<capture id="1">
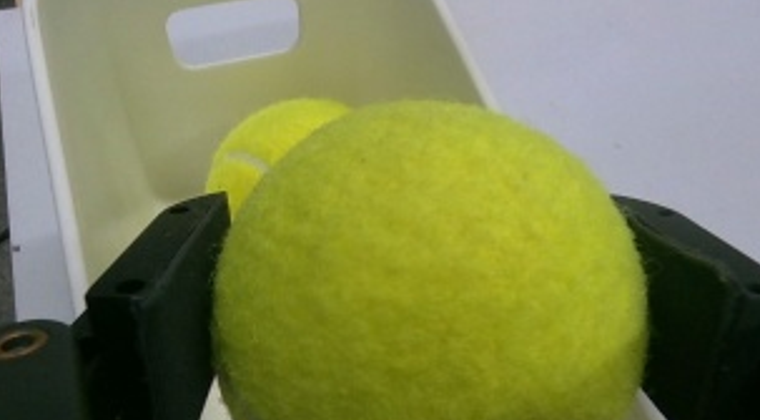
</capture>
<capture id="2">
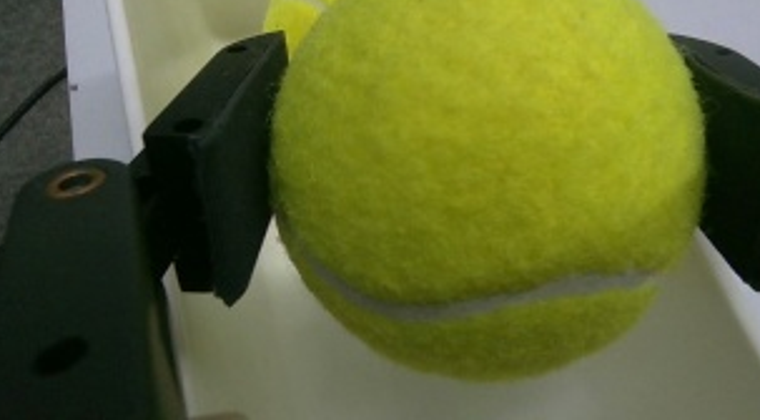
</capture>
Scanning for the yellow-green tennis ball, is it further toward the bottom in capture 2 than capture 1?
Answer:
no
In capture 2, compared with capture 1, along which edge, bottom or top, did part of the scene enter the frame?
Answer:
bottom
